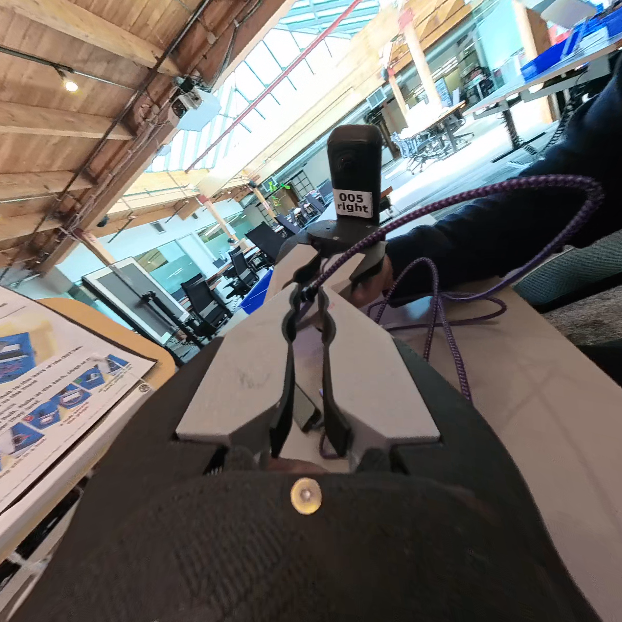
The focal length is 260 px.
The distance from the camera to point [41, 132] is 2.952m.
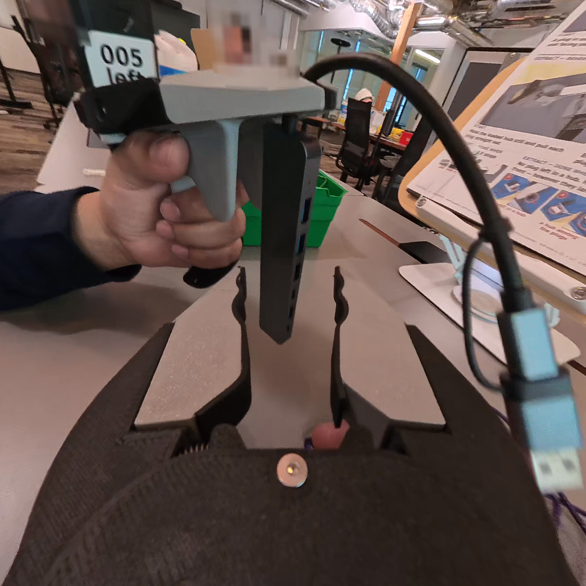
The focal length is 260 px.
The distance from the camera to point [583, 163] is 0.256m.
